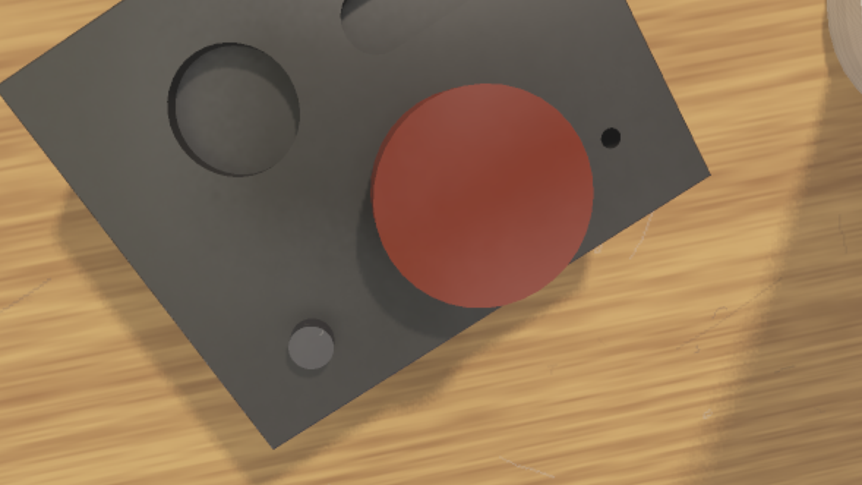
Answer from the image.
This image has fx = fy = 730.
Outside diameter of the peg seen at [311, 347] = 1.1cm
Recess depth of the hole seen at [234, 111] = 0.8cm
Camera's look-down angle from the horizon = 78 deg
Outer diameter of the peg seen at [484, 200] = 4.8cm
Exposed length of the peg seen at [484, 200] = 2.0cm
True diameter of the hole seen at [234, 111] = 3.0cm
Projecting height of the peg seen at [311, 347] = 0.7cm
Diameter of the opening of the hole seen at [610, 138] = 0.5cm
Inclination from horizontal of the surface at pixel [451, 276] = 0 deg
